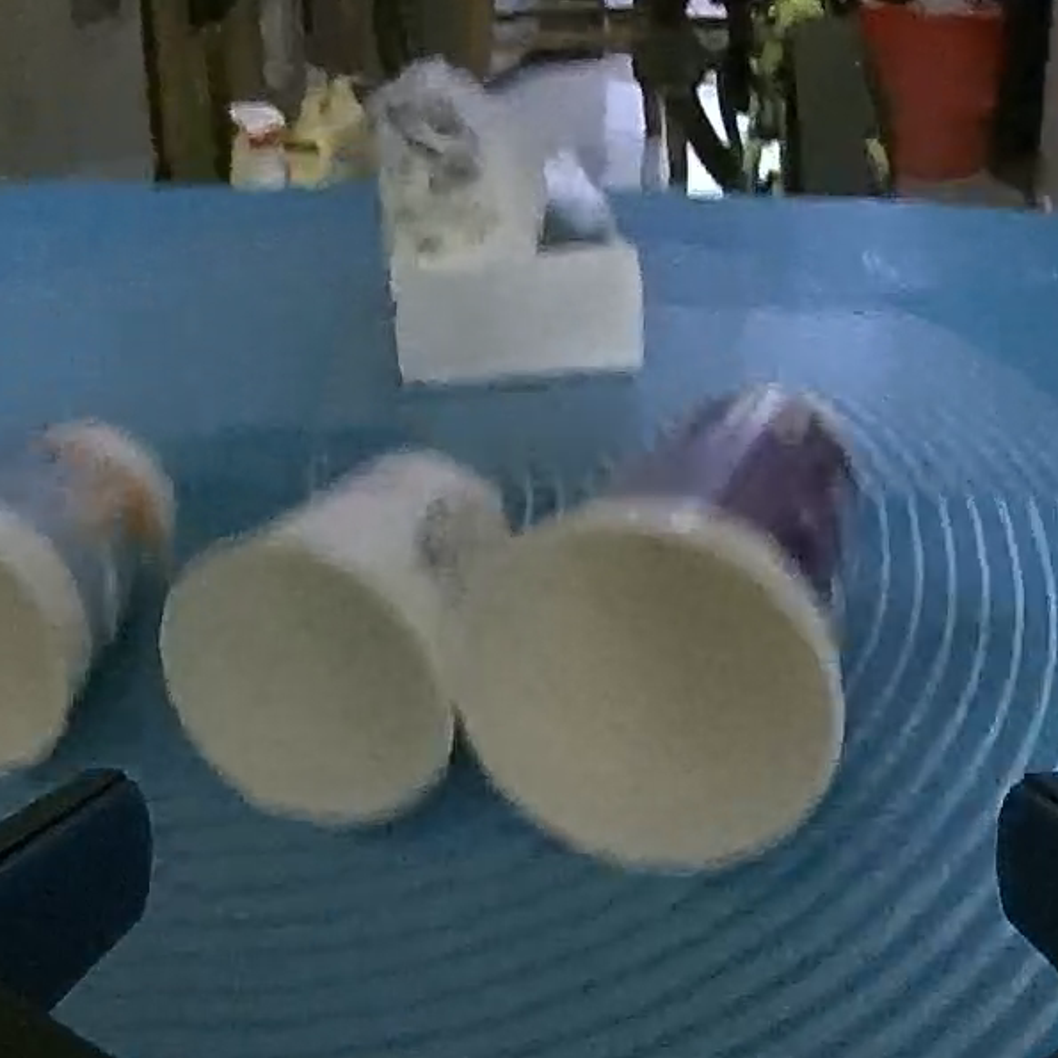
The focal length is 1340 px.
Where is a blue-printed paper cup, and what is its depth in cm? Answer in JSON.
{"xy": [651, 676], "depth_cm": 26.7}
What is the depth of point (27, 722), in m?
0.298
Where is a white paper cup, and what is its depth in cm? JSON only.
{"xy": [306, 637], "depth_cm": 27.9}
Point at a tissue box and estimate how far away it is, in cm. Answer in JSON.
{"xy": [562, 308], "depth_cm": 48.1}
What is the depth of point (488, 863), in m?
0.283
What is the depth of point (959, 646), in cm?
34.9
